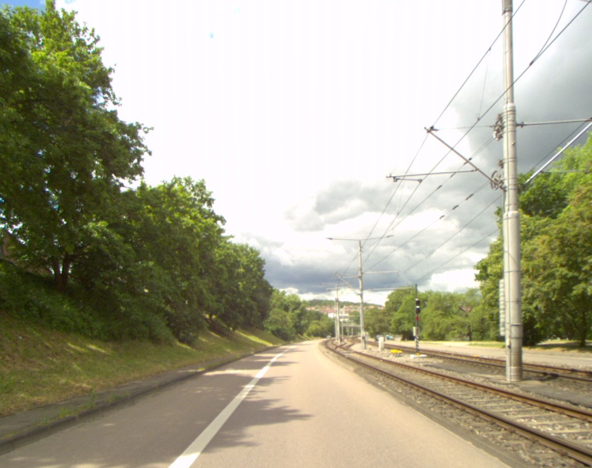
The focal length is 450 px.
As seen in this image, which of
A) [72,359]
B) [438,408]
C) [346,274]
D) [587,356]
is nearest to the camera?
[438,408]

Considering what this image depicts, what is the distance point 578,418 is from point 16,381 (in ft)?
41.1

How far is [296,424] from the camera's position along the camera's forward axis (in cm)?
799

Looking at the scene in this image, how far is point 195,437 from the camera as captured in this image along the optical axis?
717 centimetres

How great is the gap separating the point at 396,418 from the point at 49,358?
1197 cm

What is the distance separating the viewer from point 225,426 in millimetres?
8041

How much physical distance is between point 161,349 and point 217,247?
28586mm

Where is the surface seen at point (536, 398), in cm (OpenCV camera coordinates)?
(550, 371, 984)

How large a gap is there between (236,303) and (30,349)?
127 ft

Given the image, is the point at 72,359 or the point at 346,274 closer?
the point at 72,359

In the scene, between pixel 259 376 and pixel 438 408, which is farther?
pixel 259 376

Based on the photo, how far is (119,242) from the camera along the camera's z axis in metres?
21.0

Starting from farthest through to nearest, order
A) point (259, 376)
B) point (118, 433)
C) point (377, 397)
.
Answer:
1. point (259, 376)
2. point (377, 397)
3. point (118, 433)

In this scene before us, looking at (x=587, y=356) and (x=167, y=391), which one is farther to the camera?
(x=587, y=356)

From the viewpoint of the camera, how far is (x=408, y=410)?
8972 mm

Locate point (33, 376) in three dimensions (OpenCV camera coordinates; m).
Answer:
(-7.55, 4.00, 12.22)

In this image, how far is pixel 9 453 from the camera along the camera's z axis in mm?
5952

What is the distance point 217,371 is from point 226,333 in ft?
114

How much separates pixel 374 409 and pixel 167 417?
4.56 m

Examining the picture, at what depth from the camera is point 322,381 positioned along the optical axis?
15814 millimetres

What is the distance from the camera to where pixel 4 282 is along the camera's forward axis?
62.1 feet

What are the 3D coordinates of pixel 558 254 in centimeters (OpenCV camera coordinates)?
(1482, 128, 2629)

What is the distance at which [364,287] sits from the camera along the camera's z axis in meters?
44.0
